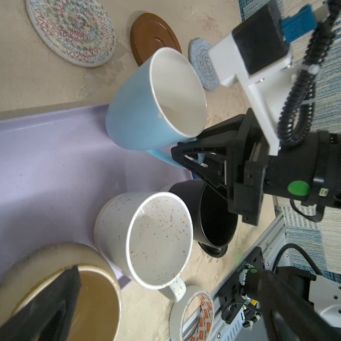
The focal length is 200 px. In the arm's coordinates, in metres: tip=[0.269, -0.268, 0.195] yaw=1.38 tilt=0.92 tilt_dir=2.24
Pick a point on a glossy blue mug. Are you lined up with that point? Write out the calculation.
Glossy blue mug: pixel (135, 115)
Where the gripper would land if it went straight down: (84, 248)
Offset right in the image ≈ 0.028 m
Offset up in the image ≈ 0.114 m
Image right, in the arm's axes = (cos(yaw), sin(yaw)) = (cos(1.38), sin(1.38)) = (0.190, 0.982)
Image up, in the arm's axes = (-sin(yaw), cos(yaw)) = (-0.982, 0.190)
Move = offset right × image right + offset up × image up = 0.028 × (0.190, 0.982) + 0.114 × (-0.982, 0.190) = (-0.107, 0.049) m
New position = tip + move = (0.269, -0.268) + (-0.107, 0.049) = (0.162, -0.219) m
Distance to move = √((-0.107)² + 0.049²) = 0.118 m
Lined up (within 0.02 m)? 0.118 ≥ 0.02, so no
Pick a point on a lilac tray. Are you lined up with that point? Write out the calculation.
Lilac tray: pixel (4, 170)
Where the gripper would land if it went straight down: (84, 248)
Offset right in the image ≈ -0.060 m
Offset up in the image ≈ 0.070 m
Image right, in the arm's axes = (cos(yaw), sin(yaw)) = (cos(1.38), sin(1.38)) = (0.190, 0.982)
Image up, in the arm's axes = (-sin(yaw), cos(yaw)) = (-0.982, 0.190)
Move = offset right × image right + offset up × image up = -0.060 × (0.190, 0.982) + 0.070 × (-0.982, 0.190) = (-0.080, -0.046) m
New position = tip + move = (0.269, -0.268) + (-0.080, -0.046) = (0.189, -0.314) m
Distance to move = √((-0.080)² + (-0.046)²) = 0.092 m
Lined up (within 0.02 m)? 0.092 ≥ 0.02, so no
